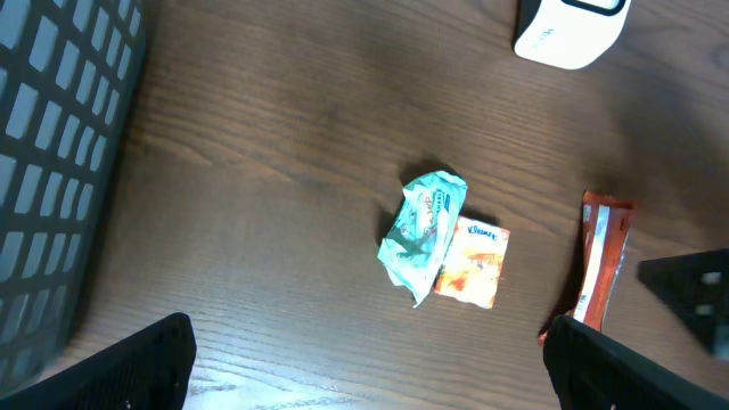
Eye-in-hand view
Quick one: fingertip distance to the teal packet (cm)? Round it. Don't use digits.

Twenty-two centimetres.

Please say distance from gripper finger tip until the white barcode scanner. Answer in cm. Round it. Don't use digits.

Thirty-seven centimetres.

